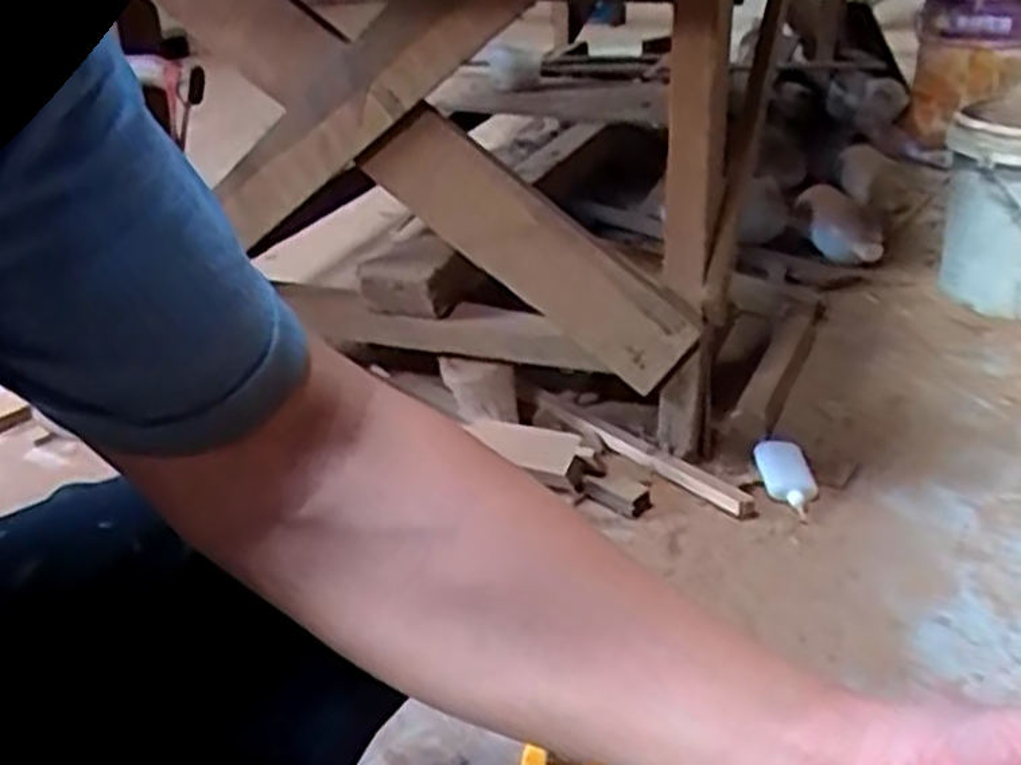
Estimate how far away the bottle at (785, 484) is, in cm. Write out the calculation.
Endpoints: (767, 439), (804, 520)
Physical span ≈ 9.2 cm
Apparent span = √((804 − 767)² + (520 − 439)²) = 89 px
Focal length ≈ 950 px
Depth = focal length × physical span / apparent span = 950 × 9.2 / 89 = 98.2 cm
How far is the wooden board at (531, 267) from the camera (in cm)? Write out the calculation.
Endpoints: (390, 135), (679, 361)
Physical span ≈ 36.8 cm
Apparent span = √((679 − 390)² + (361 − 135)²) = 367 px
Depth = focal length × physical span / apparent span = 950 × 36.8 / 367 = 95.3 cm
